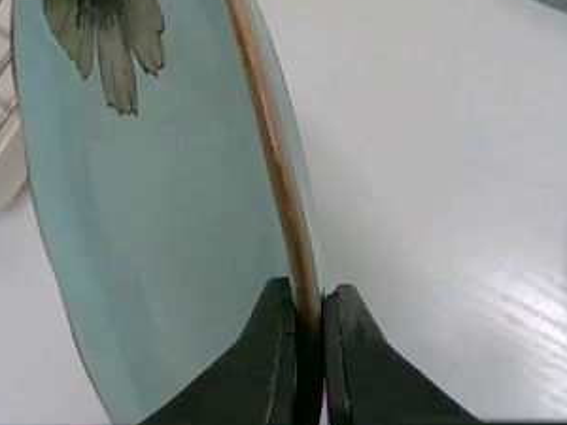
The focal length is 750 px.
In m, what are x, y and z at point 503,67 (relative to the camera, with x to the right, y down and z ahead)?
(0.106, -0.070, 0.349)

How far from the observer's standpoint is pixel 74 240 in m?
0.247

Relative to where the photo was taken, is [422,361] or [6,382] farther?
[6,382]

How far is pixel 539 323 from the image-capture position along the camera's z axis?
32.4cm

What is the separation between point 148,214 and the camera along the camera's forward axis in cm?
21.5

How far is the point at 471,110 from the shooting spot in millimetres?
350

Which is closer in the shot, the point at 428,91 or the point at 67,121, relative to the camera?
the point at 67,121

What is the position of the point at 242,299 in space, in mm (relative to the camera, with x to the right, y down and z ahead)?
(-10, 22, 191)

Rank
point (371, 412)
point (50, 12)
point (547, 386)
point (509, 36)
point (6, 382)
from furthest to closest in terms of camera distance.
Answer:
point (6, 382), point (509, 36), point (547, 386), point (50, 12), point (371, 412)

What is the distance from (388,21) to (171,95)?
0.206 m

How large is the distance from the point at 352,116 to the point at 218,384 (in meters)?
0.284

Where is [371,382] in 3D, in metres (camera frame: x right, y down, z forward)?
(0.011, 0.021, 0.093)

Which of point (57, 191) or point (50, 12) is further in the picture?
point (57, 191)

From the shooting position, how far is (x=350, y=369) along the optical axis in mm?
99

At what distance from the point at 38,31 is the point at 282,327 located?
0.510 feet

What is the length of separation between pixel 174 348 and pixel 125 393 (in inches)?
1.20

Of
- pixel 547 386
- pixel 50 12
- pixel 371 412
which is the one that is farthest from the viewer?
pixel 547 386

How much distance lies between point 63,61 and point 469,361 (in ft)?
0.700

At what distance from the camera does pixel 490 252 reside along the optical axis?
0.336 meters

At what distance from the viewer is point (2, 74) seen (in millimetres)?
406

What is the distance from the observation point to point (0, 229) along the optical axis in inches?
16.15

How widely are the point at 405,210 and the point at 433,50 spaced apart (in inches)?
3.20

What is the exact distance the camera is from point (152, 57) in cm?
19.3
